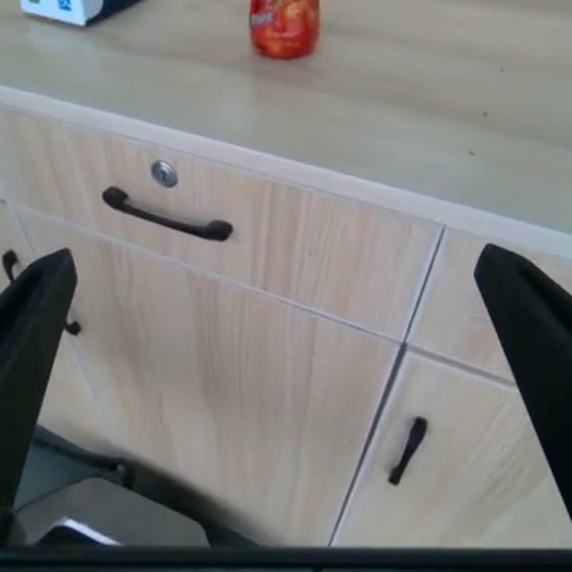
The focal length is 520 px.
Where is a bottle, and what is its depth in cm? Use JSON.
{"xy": [272, 38], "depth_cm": 39.9}
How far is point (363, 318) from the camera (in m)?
0.370
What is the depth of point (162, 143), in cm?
34.8
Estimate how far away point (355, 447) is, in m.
0.505
